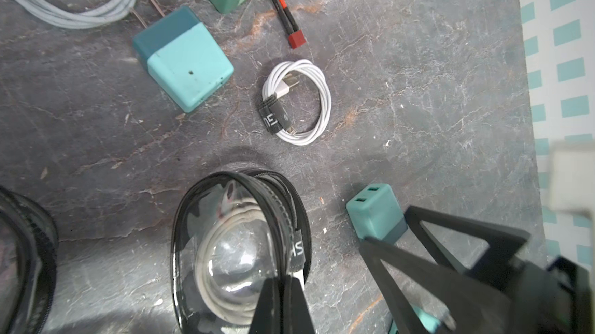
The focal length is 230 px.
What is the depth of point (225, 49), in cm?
17.4
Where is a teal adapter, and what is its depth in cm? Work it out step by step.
Position in the image: (181, 55)
Opposite edges: (154, 79), (213, 37)
Span in the image = sqrt((213 - 154)^2 + (79 - 37)^2) = 72 px
True span: about 4.3 cm
Depth = focal length * true span / span in the image = 230 * 4.3 / 72 = 13.7 cm
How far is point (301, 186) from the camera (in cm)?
19.7
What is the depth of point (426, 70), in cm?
28.1
